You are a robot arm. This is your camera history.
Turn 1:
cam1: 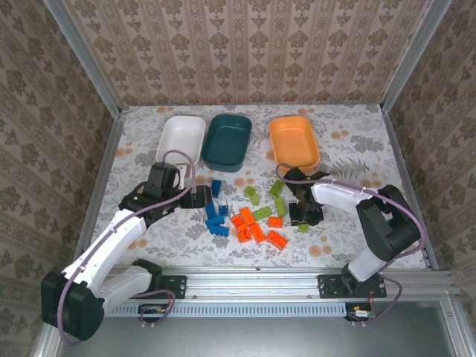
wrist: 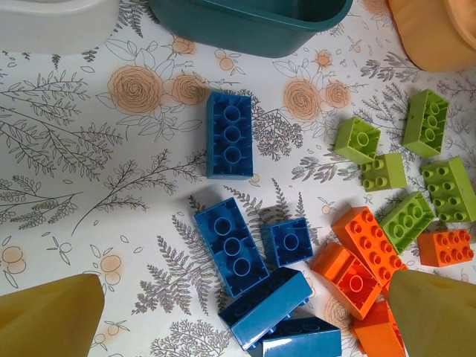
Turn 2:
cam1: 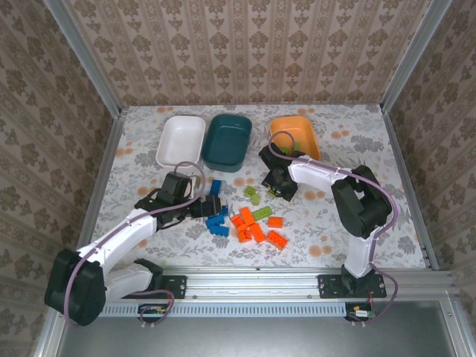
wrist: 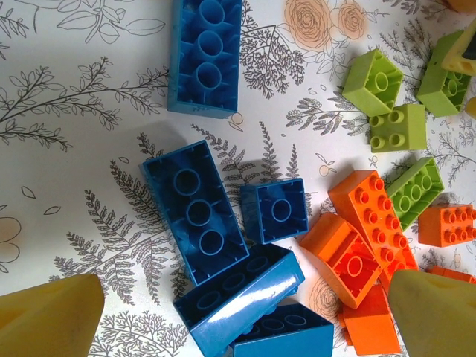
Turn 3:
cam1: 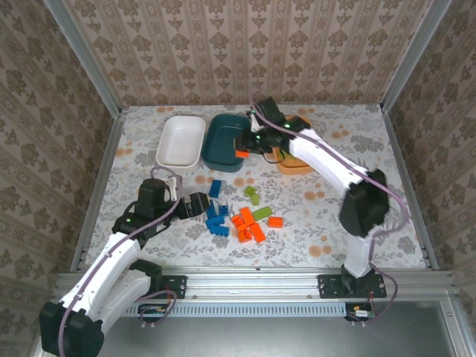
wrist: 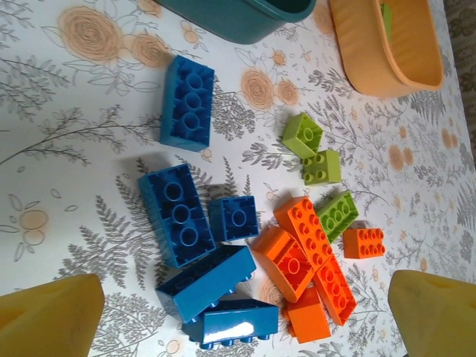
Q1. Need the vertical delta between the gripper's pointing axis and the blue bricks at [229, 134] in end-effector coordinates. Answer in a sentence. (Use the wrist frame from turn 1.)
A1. You need 0.5 centimeters up.

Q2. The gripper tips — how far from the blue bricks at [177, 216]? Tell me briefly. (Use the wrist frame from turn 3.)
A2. Approximately 11.5 centimeters.

